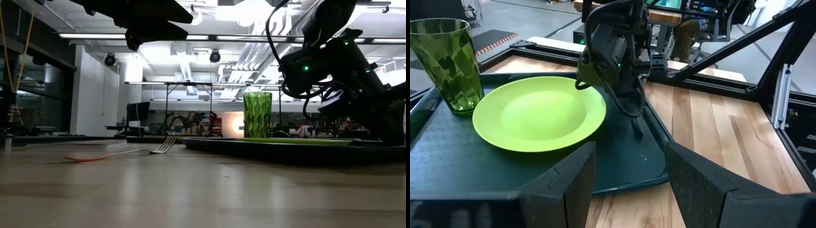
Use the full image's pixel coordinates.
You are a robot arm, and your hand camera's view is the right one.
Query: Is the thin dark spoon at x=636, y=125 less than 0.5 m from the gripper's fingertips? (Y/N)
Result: Y
